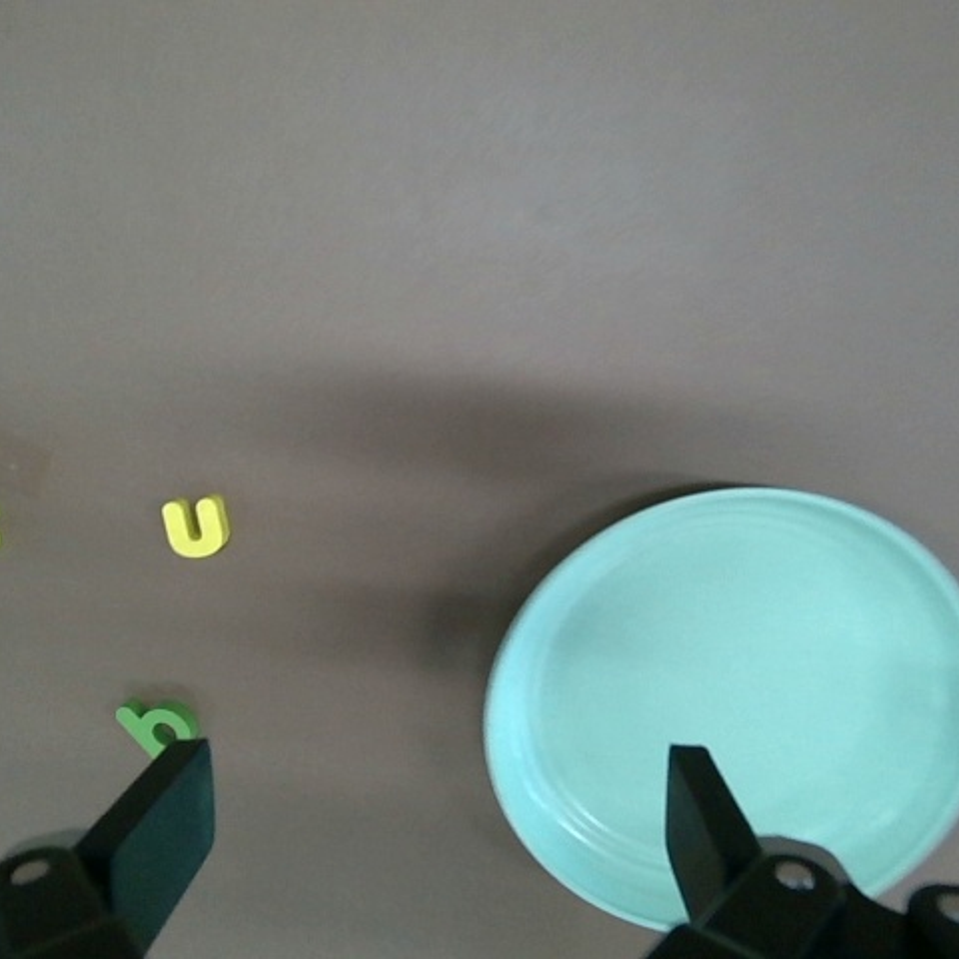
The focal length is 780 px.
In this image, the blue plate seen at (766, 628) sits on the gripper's right.
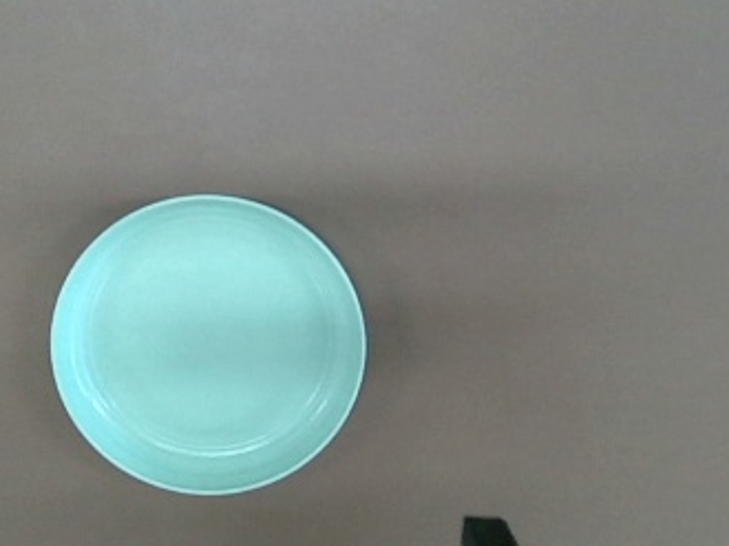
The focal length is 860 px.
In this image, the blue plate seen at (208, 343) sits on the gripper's left.
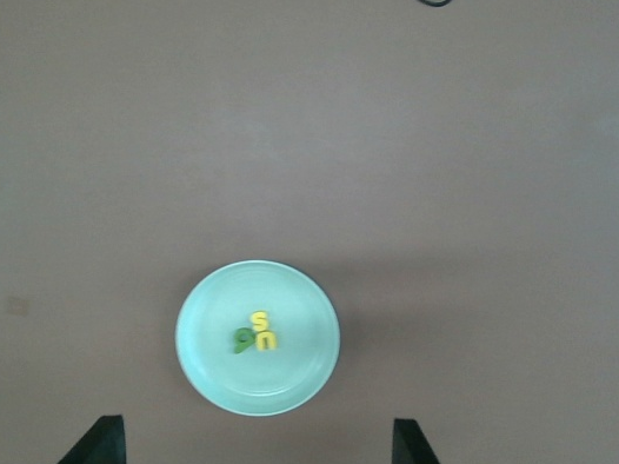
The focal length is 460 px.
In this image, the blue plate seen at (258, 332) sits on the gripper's left.
